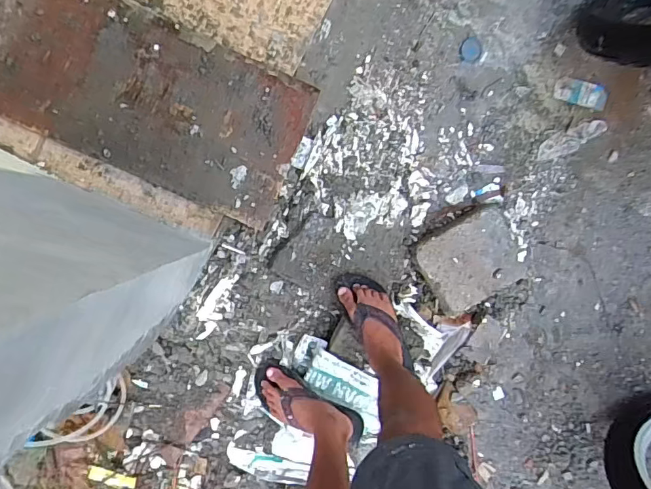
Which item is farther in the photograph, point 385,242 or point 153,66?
point 385,242

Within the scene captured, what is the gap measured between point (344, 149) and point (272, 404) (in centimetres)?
63.8

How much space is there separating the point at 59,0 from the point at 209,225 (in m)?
0.54

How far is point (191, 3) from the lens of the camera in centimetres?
99.6

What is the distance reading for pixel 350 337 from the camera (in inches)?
45.53

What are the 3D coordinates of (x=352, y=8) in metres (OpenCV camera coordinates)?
(0.062, -0.555, 1.130)

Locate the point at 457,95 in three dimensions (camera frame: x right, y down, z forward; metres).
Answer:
(0.333, -0.376, 1.213)

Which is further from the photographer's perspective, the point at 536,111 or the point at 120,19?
the point at 536,111

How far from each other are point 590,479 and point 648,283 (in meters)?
0.54

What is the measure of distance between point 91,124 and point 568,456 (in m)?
1.42

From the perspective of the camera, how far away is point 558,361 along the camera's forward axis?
1.26 metres

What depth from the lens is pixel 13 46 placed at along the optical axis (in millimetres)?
969

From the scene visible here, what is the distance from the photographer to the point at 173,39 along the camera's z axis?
0.98 m

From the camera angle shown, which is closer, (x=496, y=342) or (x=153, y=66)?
(x=153, y=66)

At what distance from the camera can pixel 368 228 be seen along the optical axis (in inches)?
45.79

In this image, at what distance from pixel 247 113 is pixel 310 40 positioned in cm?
20.7

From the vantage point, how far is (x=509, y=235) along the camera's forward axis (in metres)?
1.18

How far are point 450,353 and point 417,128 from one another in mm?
569

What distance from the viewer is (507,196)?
1237mm

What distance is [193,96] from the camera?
0.99m

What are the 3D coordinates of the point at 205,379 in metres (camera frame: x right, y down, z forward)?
(-0.303, 0.339, 1.210)
